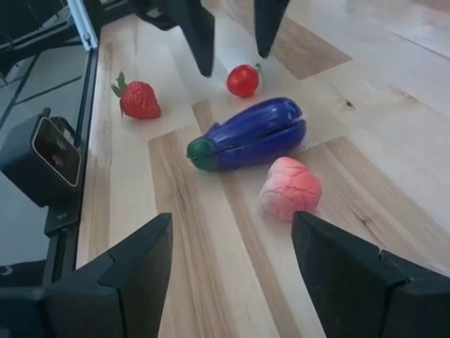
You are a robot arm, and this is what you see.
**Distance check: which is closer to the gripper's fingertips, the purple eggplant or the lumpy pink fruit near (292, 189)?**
lumpy pink fruit

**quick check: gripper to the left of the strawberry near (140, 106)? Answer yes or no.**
No.

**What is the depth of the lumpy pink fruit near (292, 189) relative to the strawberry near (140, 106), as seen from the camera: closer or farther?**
closer

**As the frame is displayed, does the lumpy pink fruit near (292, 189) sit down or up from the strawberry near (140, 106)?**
down

